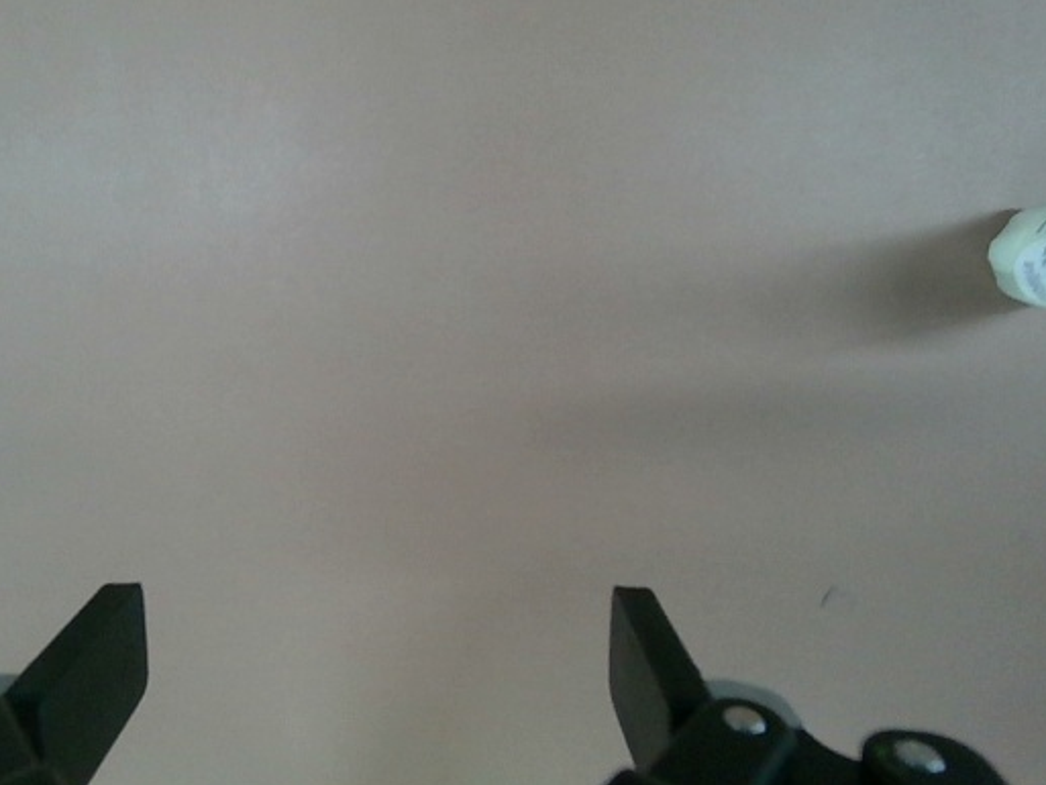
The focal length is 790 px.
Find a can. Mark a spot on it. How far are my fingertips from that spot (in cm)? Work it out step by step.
Where the fingertips would meet: pixel (378, 629), depth ≈ 16.4 cm
Can: pixel (1034, 259), depth ≈ 52.7 cm
Ahead = object depth - fingertip depth = 52.7 - 16.4 = 36.3 cm
Right of the fingertips ≈ 41.9 cm
Down from the fingertips ≈ -11.0 cm
Distance = √(ahead² + right² + down²) = √(36.3² + 41.9² + (-11.0)²) = 56.5 cm
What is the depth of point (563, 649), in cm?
63.5
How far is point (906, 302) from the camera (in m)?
0.59
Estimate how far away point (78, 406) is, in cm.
61.7
